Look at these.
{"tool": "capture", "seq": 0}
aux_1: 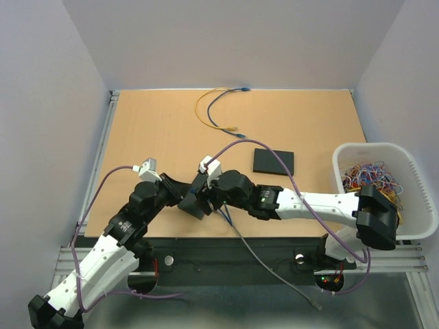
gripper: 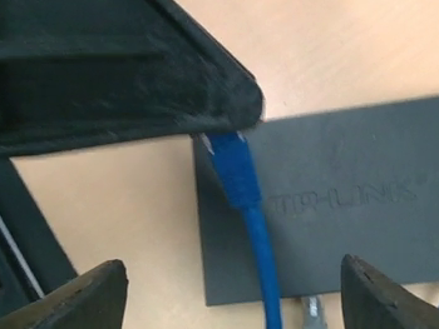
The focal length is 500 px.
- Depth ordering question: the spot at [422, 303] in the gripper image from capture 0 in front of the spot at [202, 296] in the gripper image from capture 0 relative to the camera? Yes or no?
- Yes.
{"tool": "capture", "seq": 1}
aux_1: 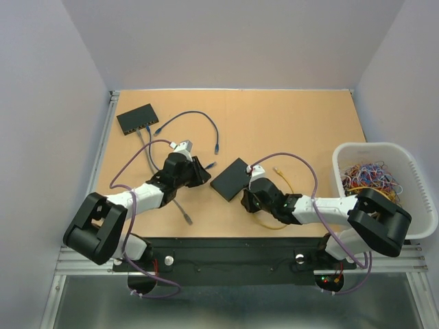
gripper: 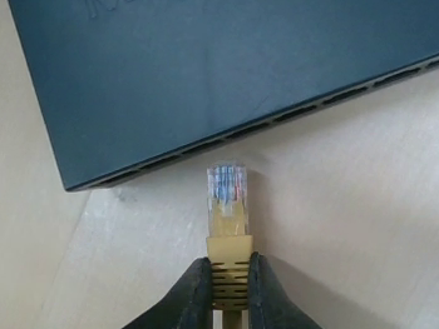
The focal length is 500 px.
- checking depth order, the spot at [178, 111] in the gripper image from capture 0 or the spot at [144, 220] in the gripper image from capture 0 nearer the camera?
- The spot at [178, 111] in the gripper image from capture 0 is closest.
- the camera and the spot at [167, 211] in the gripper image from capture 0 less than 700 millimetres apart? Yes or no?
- Yes.
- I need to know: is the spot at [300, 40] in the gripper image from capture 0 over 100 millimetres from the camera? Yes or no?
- Yes.
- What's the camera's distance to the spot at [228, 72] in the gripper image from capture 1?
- It's roughly 135 millimetres from the lens.
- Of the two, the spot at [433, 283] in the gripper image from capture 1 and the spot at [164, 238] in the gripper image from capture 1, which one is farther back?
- That would be the spot at [164, 238] in the gripper image from capture 1.
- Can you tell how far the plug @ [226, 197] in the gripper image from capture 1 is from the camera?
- I'd say 147 millimetres.
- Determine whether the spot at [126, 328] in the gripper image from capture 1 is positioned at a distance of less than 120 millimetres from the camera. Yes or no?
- Yes.
